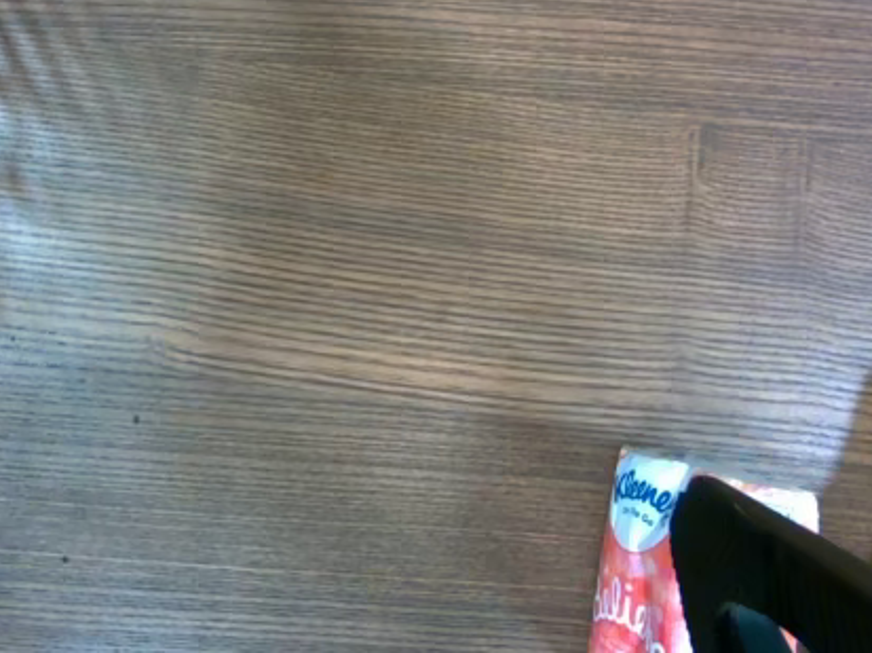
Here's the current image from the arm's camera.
Would a rightward sideways sweep of the gripper, in the camera's view, be the direction that could clip the small red packet located at (x=636, y=607)?

yes

If the image were rotated a full 360 degrees, which side would the small red packet located at (x=636, y=607) be on, right or left?

right

